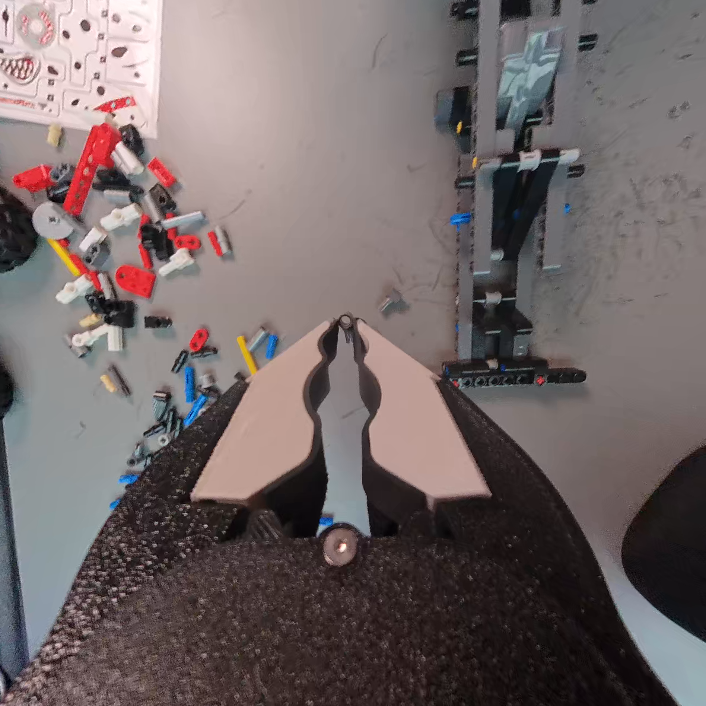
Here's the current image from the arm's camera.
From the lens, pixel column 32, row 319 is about 205 mm away.
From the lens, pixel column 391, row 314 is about 191 mm away.
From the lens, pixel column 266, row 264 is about 192 mm away.
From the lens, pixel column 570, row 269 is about 181 mm away.
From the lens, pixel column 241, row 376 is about 198 mm away.
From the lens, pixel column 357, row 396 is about 198 mm away.
